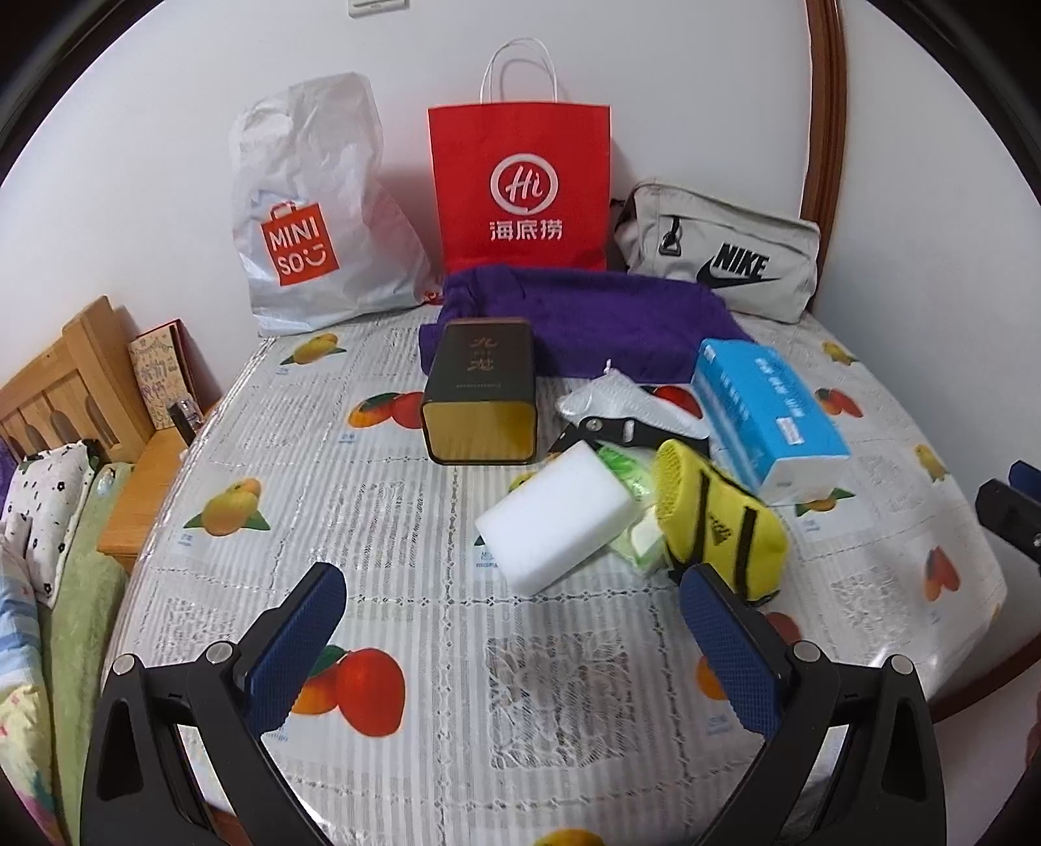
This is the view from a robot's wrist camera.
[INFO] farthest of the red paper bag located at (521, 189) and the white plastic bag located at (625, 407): The red paper bag
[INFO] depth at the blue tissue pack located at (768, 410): 25.9 centimeters
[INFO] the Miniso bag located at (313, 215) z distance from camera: 34.4 centimeters
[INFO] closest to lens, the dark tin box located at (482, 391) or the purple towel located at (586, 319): The dark tin box
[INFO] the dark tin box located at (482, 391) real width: 7.7 centimeters
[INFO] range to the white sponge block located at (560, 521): 20.8 centimeters
